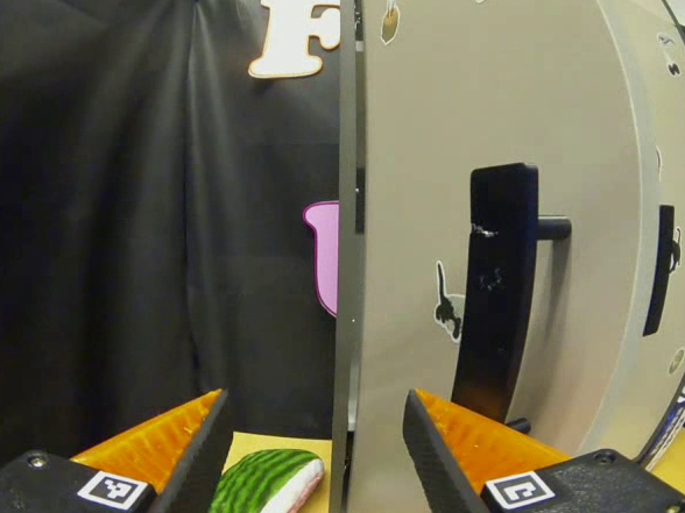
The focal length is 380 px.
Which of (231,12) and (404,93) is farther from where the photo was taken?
(231,12)

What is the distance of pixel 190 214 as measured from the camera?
0.814m

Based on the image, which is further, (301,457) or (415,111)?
(301,457)

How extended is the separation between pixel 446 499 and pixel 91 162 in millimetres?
695

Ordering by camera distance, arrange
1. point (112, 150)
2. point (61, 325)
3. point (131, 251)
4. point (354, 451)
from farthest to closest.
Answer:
point (131, 251), point (112, 150), point (61, 325), point (354, 451)

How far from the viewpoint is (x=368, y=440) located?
1.128 feet

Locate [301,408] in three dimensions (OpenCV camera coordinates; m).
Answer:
(-0.102, 0.453, 0.890)

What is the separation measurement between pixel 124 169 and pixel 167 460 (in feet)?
2.319

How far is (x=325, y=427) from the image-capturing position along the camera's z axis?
0.901 metres

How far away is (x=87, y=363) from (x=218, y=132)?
63.8 cm

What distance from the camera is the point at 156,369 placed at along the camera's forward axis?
2.355 feet

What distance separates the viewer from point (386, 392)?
0.304 meters

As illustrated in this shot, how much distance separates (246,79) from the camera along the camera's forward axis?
770 mm

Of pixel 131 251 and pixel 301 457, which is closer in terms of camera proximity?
pixel 301 457

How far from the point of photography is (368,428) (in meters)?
0.344

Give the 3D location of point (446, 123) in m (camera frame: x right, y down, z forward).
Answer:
(0.064, -0.090, 0.206)

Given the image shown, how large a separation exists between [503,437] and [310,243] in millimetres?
743

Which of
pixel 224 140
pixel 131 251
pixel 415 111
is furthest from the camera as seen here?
pixel 224 140

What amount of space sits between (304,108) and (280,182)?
7.85 inches

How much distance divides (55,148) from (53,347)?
362mm

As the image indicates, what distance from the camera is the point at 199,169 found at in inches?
31.59

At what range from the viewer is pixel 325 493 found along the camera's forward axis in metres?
0.553

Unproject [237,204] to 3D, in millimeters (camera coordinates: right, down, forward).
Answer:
(-240, -134, 814)
